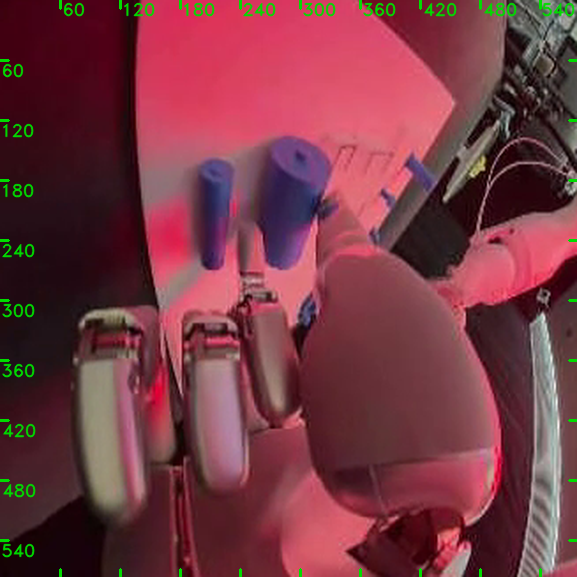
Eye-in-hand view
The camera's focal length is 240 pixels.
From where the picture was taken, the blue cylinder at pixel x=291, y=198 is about 4.4 inches away.
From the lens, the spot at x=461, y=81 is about 8.9 inches away.
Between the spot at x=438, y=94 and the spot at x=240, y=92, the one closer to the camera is the spot at x=240, y=92.
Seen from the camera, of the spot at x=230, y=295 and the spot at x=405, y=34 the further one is the spot at x=230, y=295.
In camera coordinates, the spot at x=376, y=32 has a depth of 4.0 inches.
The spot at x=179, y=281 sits 5.2 inches from the camera.
